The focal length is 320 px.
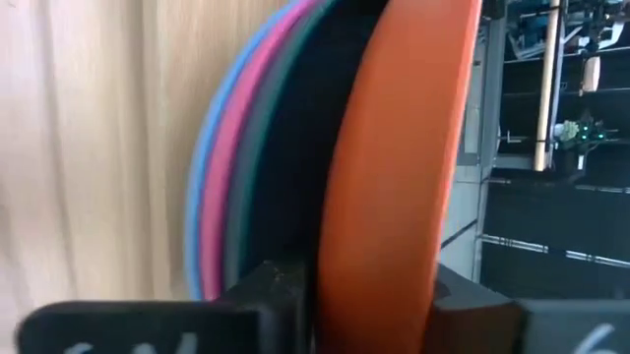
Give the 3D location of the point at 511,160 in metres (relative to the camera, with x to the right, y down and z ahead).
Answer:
(1.320, -0.121, 2.102)

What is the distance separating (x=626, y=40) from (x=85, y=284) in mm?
3011

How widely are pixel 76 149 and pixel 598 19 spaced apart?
2.676 metres

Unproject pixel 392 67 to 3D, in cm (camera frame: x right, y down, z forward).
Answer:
(1.7, -2.4, 6.8)

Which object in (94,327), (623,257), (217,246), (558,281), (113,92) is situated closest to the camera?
(94,327)

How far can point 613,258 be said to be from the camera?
2.807 m

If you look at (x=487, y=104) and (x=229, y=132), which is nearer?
(x=229, y=132)

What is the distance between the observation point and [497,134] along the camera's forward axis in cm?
212.0

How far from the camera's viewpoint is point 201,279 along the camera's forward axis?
0.104 meters

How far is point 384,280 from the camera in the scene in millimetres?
64

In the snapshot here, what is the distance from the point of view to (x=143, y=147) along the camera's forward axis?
0.494ft

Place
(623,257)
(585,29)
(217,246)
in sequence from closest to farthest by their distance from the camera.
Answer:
(217,246)
(585,29)
(623,257)

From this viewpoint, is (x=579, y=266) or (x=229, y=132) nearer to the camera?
(x=229, y=132)

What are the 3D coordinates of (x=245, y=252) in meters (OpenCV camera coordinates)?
(-0.020, 0.021, 0.092)

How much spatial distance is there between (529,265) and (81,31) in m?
4.023

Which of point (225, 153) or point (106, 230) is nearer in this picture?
point (225, 153)

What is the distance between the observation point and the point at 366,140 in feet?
0.221

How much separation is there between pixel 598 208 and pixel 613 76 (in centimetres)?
126.5

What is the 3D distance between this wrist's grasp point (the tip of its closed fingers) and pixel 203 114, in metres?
0.072

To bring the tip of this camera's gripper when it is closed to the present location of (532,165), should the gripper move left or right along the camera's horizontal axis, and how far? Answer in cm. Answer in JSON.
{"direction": "right", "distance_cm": 139.7}

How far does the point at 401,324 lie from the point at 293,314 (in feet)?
0.072

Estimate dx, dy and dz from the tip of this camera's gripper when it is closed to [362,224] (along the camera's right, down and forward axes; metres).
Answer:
(0.000, -0.009, -0.043)

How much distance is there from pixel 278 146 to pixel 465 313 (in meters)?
0.062

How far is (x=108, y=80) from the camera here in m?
0.137

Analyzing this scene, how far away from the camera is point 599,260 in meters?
2.863

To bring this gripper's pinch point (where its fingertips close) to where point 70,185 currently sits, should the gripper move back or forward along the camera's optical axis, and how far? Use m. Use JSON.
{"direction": "forward", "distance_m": 0.021}

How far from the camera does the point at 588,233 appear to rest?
2.879 metres
